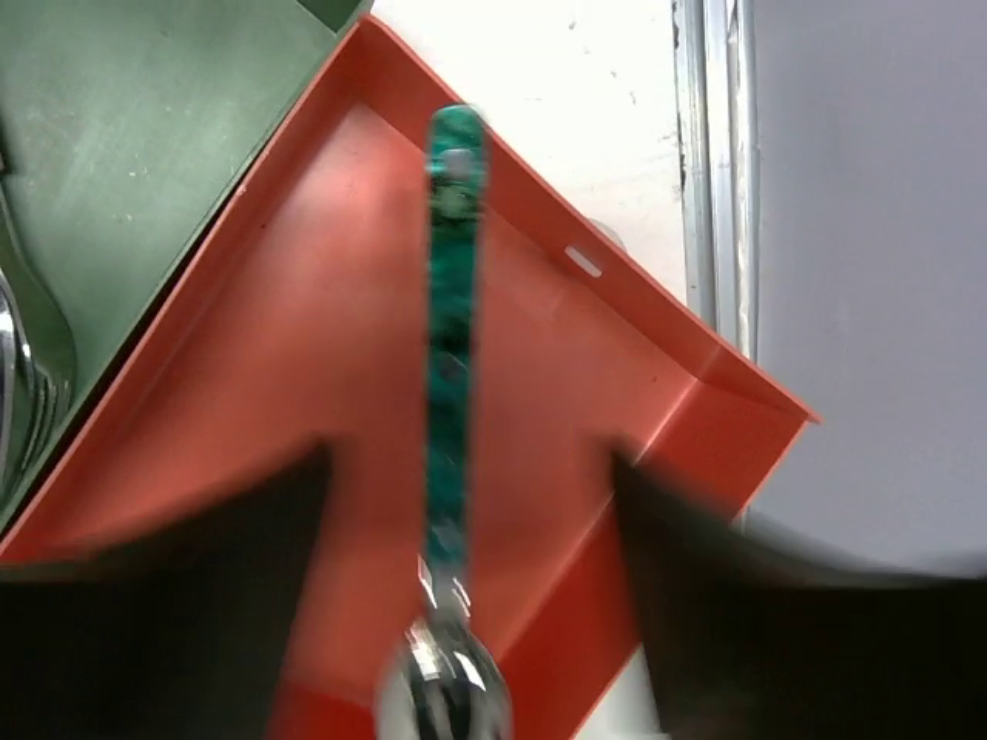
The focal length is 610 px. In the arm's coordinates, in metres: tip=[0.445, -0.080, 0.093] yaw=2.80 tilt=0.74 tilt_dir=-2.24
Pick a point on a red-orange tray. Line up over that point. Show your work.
Red-orange tray: pixel (309, 292)
Where the gripper would land: (417, 385)
Offset right in the picture ≈ -0.037 m
Offset up in the picture ≈ 0.035 m
Picture right, in the arm's axes = (cos(yaw), sin(yaw)) = (cos(2.80), sin(2.80)) = (-0.942, 0.335)
Picture up, in the arm's axes = (-sin(yaw), cos(yaw)) = (-0.335, -0.942)
Move = offset right × picture right + offset up × picture up = -0.037 × (-0.942, 0.335) + 0.035 × (-0.335, -0.942) = (0.023, -0.045) m
New position = tip + move = (0.445, -0.080) + (0.023, -0.045) = (0.468, -0.125) m
Length of the move = √(0.023² + (-0.045)²) = 0.051 m
Lined up already (within 0.02 m)? 0.051 ≥ 0.02, so no
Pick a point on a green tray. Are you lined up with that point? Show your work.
Green tray: pixel (139, 137)
Where the gripper would land: (417, 385)
Offset right in the picture ≈ -0.083 m
Offset up in the picture ≈ 0.081 m
Picture right, in the arm's axes = (cos(yaw), sin(yaw)) = (cos(2.80), sin(2.80)) = (-0.942, 0.335)
Picture up, in the arm's axes = (-sin(yaw), cos(yaw)) = (-0.335, -0.942)
Move = offset right × picture right + offset up × picture up = -0.083 × (-0.942, 0.335) + 0.081 × (-0.335, -0.942) = (0.051, -0.104) m
New position = tip + move = (0.445, -0.080) + (0.051, -0.104) = (0.496, -0.184) m
Length of the move = √(0.051² + (-0.104)²) = 0.116 m
Lined up (within 0.02 m)? 0.116 ≥ 0.02, so no
